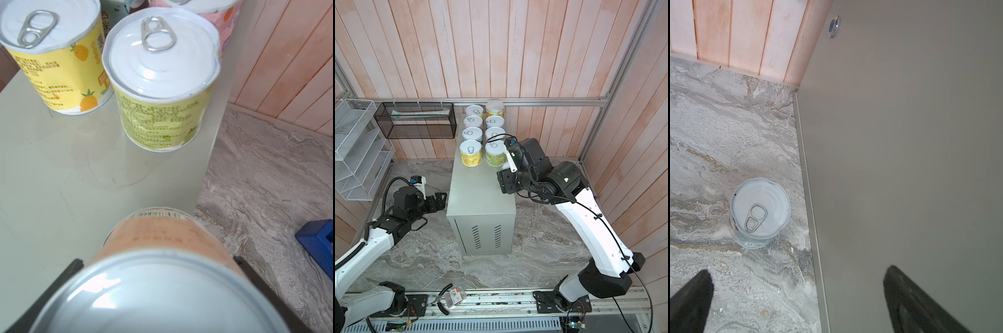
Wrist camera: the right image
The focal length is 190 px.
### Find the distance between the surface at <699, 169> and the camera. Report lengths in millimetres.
Around 251 millimetres

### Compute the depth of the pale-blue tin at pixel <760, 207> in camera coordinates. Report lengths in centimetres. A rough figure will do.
Around 22 centimetres

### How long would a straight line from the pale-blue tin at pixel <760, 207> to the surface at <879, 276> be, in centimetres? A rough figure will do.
Around 14 centimetres

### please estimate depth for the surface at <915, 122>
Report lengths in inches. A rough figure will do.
Around 6 inches

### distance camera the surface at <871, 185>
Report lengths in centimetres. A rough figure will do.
Around 20 centimetres

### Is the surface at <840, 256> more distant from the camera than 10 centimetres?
Yes

